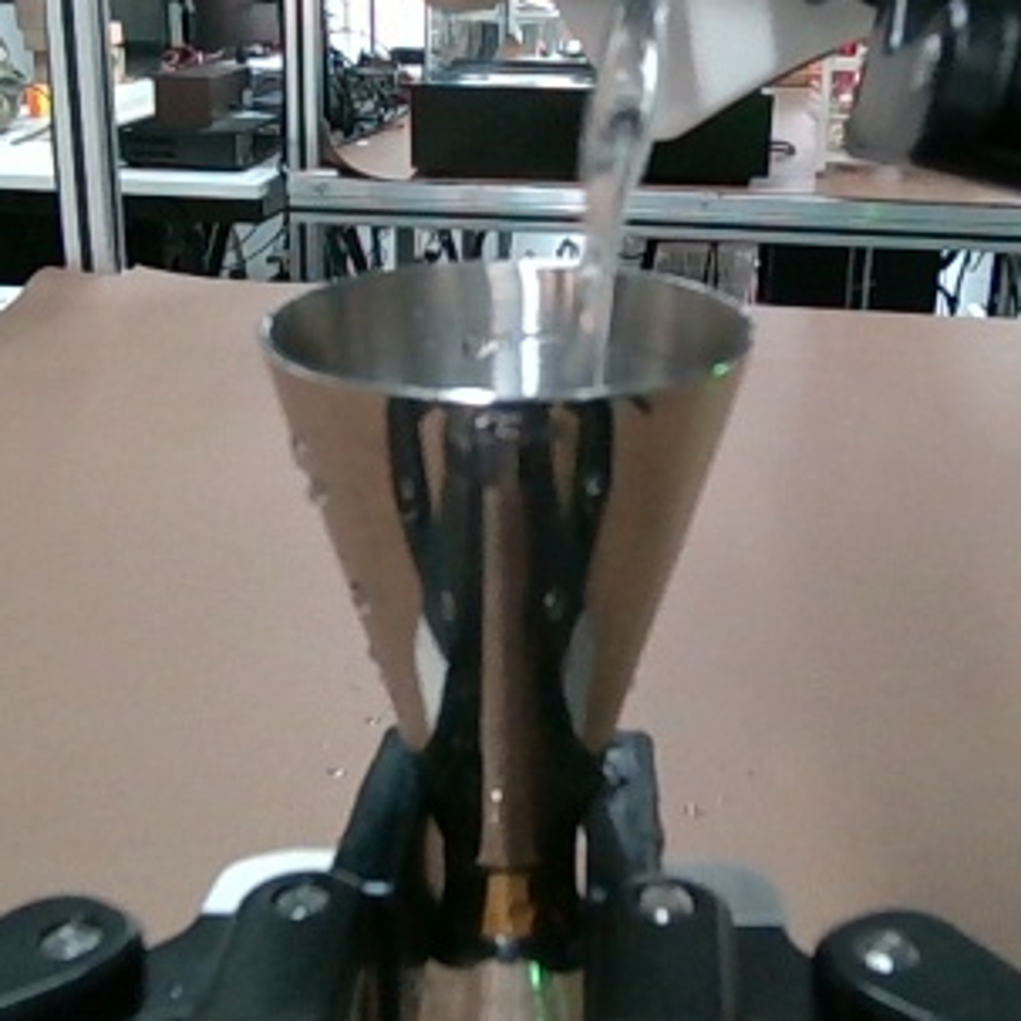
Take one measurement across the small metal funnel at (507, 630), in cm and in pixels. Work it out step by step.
True size ~ 7.0 cm
Edge pixels: (507, 264), (507, 951)
Size in the image = 951 - 264 = 687 px
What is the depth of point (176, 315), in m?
1.04
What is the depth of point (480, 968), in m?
0.13
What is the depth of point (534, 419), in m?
0.10
